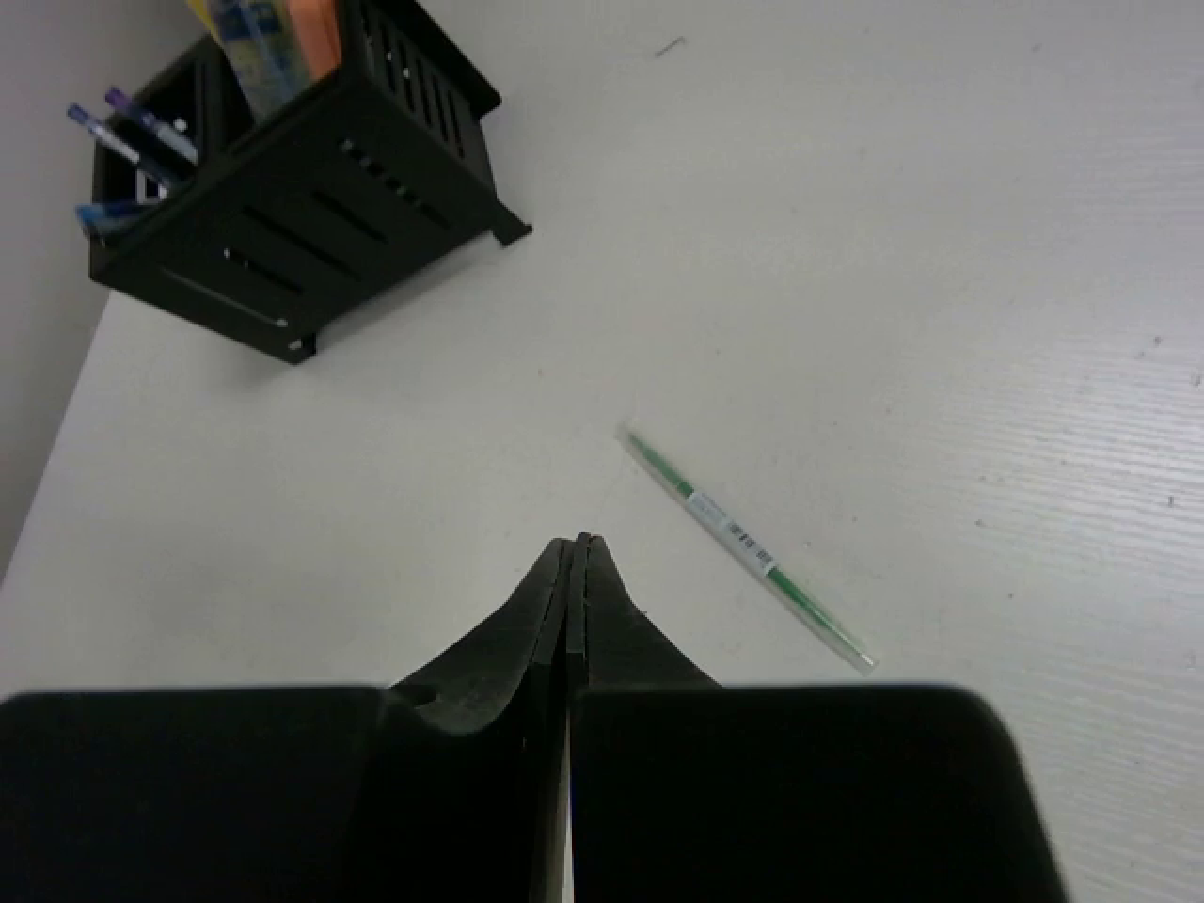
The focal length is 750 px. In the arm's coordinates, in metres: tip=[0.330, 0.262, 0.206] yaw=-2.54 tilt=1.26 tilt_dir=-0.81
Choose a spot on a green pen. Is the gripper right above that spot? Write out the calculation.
Green pen: at (734, 537)
Spot straight below the gripper: (800, 637)
Offset right in the image ≈ -0.022 m
Offset up in the image ≈ 0.043 m
Image right, in the arm's axes = (cos(yaw), sin(yaw)) = (cos(-2.54), sin(-2.54)) = (-0.824, -0.566)
Image up, in the arm's axes = (-sin(yaw), cos(yaw)) = (0.566, -0.824)
Move = offset right * image right + offset up * image up = -0.022 * (-0.824, -0.566) + 0.043 * (0.566, -0.824) = (0.042, -0.023) m
Target = tip + move = (0.330, 0.262) + (0.042, -0.023) = (0.372, 0.239) m
Distance to move = sqrt(0.042^2 + (-0.023)^2) = 0.048 m
Lined up (within 0.02 m)? 0.048 >= 0.02, so no
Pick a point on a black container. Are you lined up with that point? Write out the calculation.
Black container: at (311, 207)
Spot straight below the gripper: (800, 637)
Offset right in the image ≈ -0.190 m
Offset up in the image ≈ 0.207 m
Image right, in the arm's axes = (cos(yaw), sin(yaw)) = (cos(-2.54), sin(-2.54)) = (-0.824, -0.566)
Image up, in the arm's axes = (-sin(yaw), cos(yaw)) = (0.566, -0.824)
Move = offset right * image right + offset up * image up = -0.190 * (-0.824, -0.566) + 0.207 * (0.566, -0.824) = (0.274, -0.063) m
Target = tip + move = (0.330, 0.262) + (0.274, -0.063) = (0.604, 0.199) m
Distance to move = sqrt(0.274^2 + (-0.063)^2) = 0.281 m
Lined up (within 0.02 m)? 0.281 >= 0.02, so no
